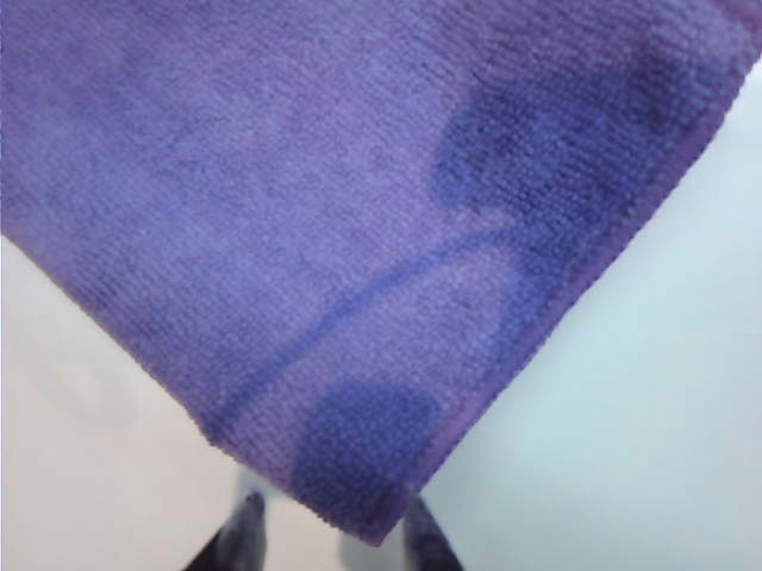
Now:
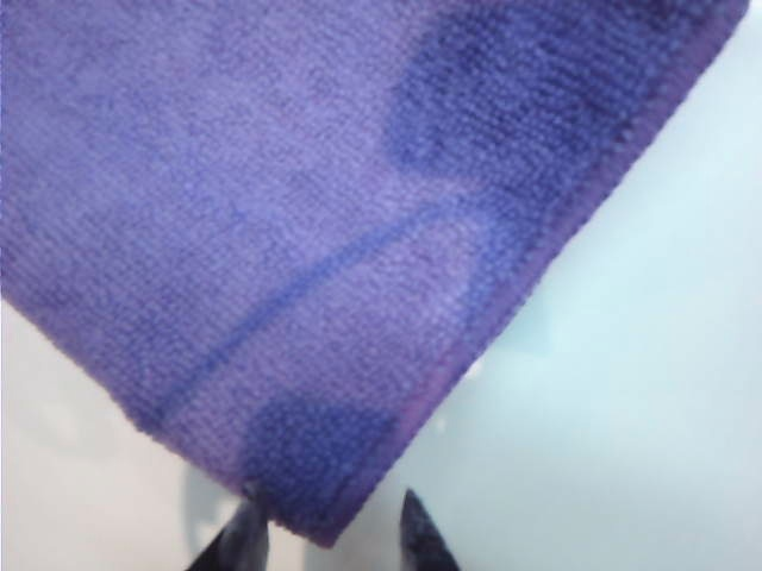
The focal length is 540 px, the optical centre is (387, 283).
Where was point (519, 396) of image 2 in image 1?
[527, 441]
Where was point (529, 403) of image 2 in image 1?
[535, 447]
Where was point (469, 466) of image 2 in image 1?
[480, 504]
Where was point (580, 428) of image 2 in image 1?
[581, 472]
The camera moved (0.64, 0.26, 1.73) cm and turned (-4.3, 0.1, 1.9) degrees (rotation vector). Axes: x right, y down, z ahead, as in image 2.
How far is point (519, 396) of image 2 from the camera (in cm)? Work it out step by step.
Same point in image 1: (527, 441)
Lens distortion: small
Corrected for the turn = (527, 441) rotated by (4.3, -0.1, -1.9) degrees = (528, 393)
Shift in x = 528 − 519 = 9 px, too small to triangulate
Estimated depth ≈ 12.1 cm
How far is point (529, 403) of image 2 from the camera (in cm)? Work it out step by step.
Same point in image 1: (535, 447)
Lens distortion: small
Corrected for the turn = (535, 447) rotated by (4.3, -0.1, -1.9) degrees = (536, 399)
Shift in x = 536 − 529 = 7 px, too small to triangulate
Estimated depth ≈ 12.1 cm
